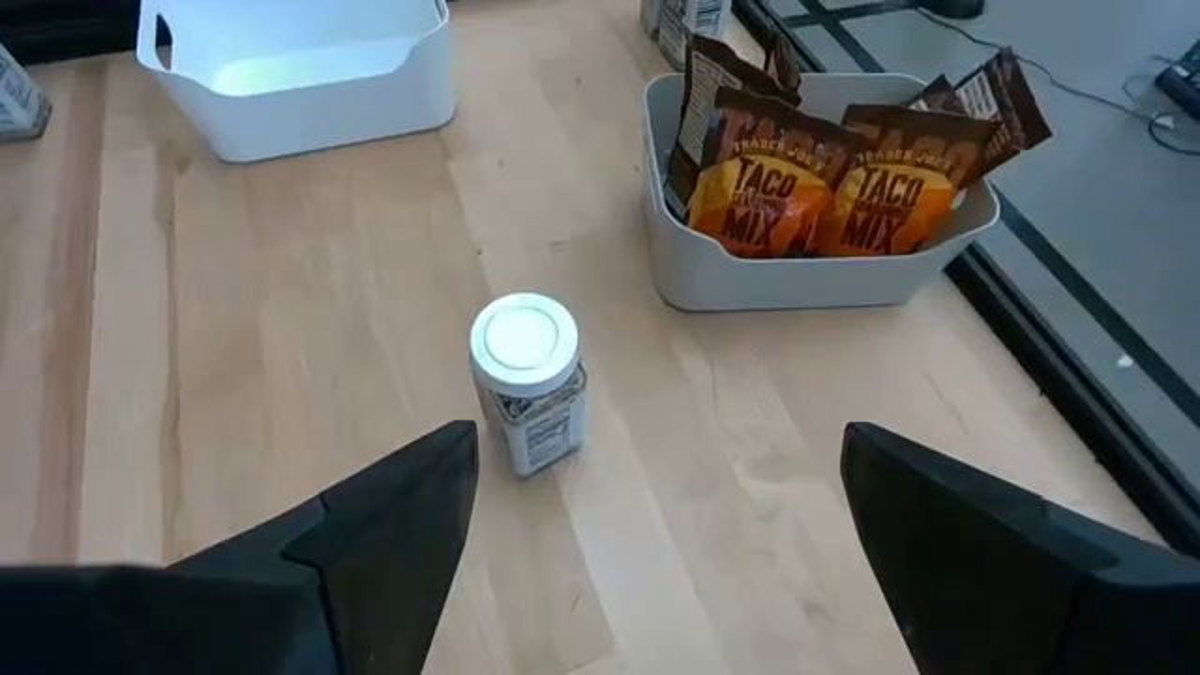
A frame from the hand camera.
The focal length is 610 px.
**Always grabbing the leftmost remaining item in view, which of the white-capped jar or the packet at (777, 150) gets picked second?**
the packet

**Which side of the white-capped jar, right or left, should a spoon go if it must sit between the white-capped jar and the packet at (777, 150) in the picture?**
right

